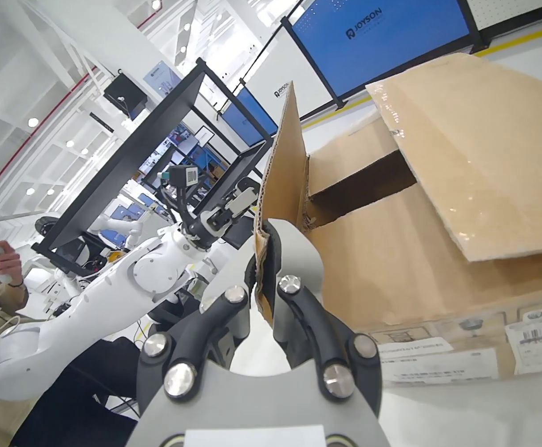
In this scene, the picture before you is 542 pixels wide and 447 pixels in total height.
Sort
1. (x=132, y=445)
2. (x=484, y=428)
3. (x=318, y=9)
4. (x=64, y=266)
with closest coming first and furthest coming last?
(x=132, y=445) < (x=484, y=428) < (x=64, y=266) < (x=318, y=9)

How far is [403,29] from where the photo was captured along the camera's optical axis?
1663mm

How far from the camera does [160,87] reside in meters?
3.54

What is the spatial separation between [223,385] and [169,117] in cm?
92.4

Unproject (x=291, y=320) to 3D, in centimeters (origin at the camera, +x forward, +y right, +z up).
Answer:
(8.1, 0.7, -3.7)

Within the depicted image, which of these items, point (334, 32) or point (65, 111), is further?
point (65, 111)

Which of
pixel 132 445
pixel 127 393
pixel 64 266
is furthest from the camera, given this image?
pixel 64 266

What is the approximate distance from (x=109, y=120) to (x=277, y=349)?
5.57m

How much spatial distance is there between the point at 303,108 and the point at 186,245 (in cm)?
332.5

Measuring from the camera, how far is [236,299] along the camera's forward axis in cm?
7.8

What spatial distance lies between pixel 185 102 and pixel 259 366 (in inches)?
35.63

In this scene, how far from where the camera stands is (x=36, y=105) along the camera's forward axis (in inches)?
146.08

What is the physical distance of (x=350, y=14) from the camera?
178.3cm

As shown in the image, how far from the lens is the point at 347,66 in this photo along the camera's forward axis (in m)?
2.21

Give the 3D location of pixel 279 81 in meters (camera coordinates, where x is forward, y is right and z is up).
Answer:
(2.951, 0.105, 1.965)

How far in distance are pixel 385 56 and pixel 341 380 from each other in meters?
2.67

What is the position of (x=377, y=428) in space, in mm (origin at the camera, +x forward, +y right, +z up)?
(48, 25, -49)

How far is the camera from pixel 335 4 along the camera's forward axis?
1.78m

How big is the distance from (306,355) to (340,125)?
2715mm

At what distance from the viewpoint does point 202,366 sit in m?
0.06

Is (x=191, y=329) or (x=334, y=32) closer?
(x=191, y=329)

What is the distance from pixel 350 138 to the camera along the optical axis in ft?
0.92

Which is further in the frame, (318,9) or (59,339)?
(318,9)
